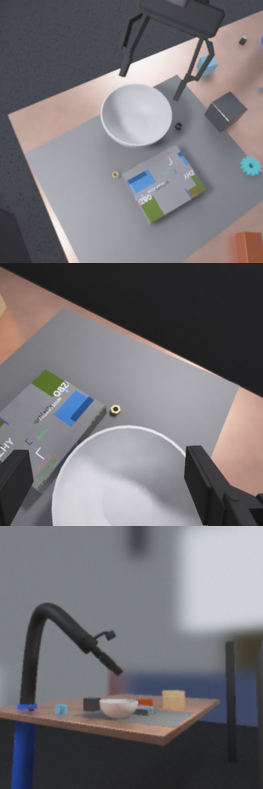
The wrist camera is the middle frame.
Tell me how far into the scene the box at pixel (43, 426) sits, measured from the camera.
0.308 m
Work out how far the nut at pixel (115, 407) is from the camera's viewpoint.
0.354 m
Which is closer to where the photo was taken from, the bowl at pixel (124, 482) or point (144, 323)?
The bowl at pixel (124, 482)
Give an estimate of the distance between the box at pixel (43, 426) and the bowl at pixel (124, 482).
0.130 m
